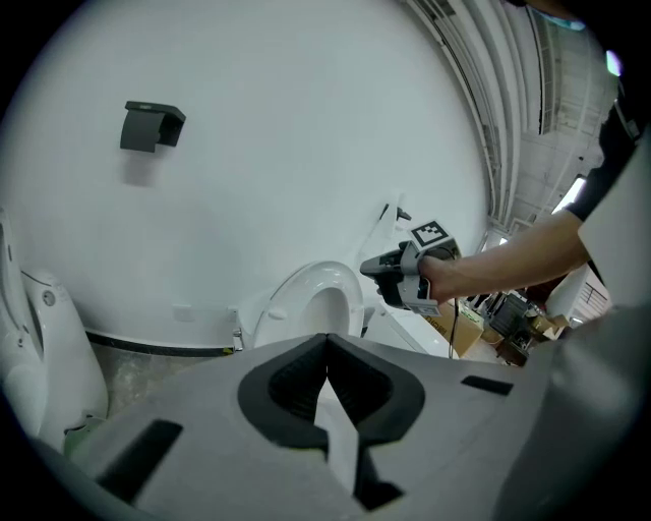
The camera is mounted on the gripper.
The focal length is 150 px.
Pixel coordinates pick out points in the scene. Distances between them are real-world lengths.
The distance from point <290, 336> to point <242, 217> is 44.0cm.
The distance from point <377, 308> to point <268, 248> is 89.1cm.
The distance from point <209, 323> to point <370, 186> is 106.1cm.
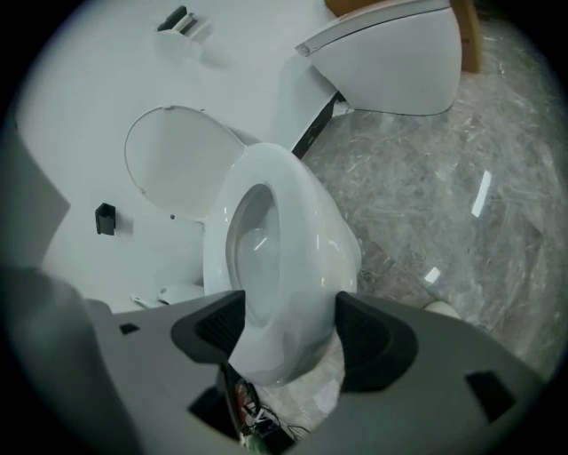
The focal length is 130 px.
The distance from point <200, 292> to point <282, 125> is 126.2cm.
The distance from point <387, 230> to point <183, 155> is 73.0cm.
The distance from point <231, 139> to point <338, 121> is 76.1cm.
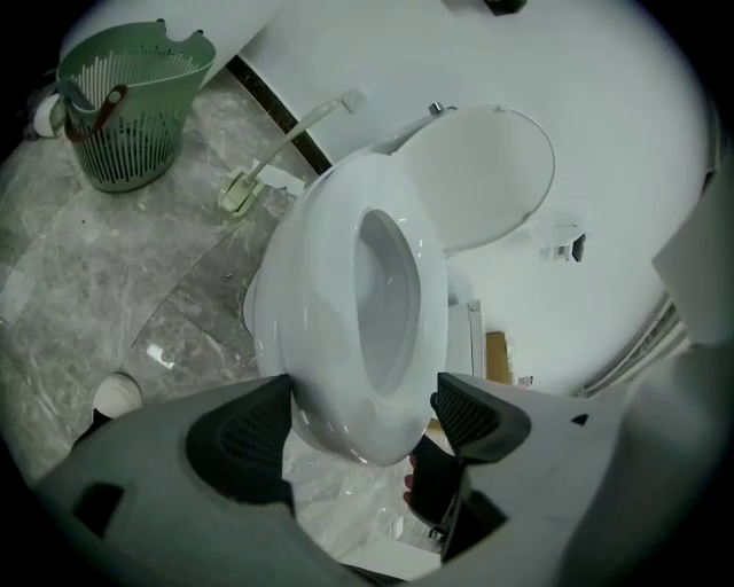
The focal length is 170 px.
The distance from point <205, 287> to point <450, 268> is 114.0cm.
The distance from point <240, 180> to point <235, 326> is 40.7cm.
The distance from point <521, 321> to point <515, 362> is 95.8cm.
